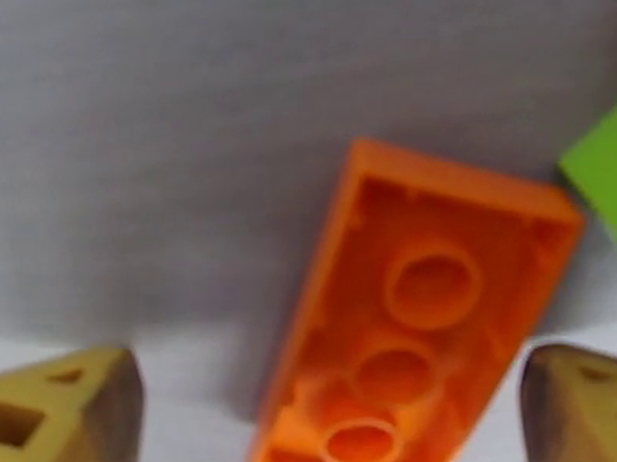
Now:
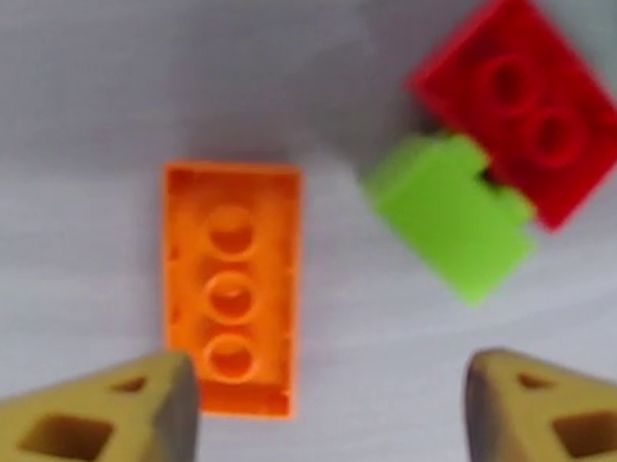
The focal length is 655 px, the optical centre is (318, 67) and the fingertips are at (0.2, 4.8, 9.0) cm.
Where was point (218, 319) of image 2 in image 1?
[362, 398]
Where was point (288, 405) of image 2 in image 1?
out of view
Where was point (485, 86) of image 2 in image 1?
out of view
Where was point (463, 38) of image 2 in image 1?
out of view
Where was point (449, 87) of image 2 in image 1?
out of view
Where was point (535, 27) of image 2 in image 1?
out of view
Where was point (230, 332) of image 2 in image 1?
[374, 414]
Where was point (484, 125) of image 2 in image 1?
out of view
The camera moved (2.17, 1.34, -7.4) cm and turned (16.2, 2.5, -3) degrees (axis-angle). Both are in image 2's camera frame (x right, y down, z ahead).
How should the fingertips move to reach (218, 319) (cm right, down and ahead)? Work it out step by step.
Same point in image 1: (362, 398)
Lens distortion: small
Without the rotation = (362, 398) rotated by (-16.2, -2.5, 3) degrees = (313, 679)
Disparity in y = 679 − 319 = 360 px
Pixels from centre = 679 − 67 = 612 px
Depth = (focal length × move down − pixels from centre × move ahead) ÷ disparity = (655 × 1.34 − 612 × (-7.4)) ÷ 360 = (877.7 − (-4528.8)) ÷ 360 = 5406.5 ÷ 360 = 15.0 cm
Right of the camera ≈ -2.5 cm
Down from the camera ≈ 6.2 cm
From the fingertips = (right, down, depth) − fingertips = (-2.5, 6.2, 15.0) − (0.2, 4.8, 9.0) = (-2.7, 1.4, 6.0) cm
Between the fingers? no
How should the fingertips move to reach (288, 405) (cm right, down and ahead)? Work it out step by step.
Same point in image 1: out of view, so can't triangulate
Estimated depth ≈ 14.4 cm
Right of the camera ≈ -0.8 cm
Down from the camera ≈ 8.3 cm
From the fingertips = (right, down, depth) − fingertips = (-0.8, 8.3, 14.4) − (0.2, 4.8, 9.0) = (-1.0, 3.5, 5.4) cm
Between the fingers? no
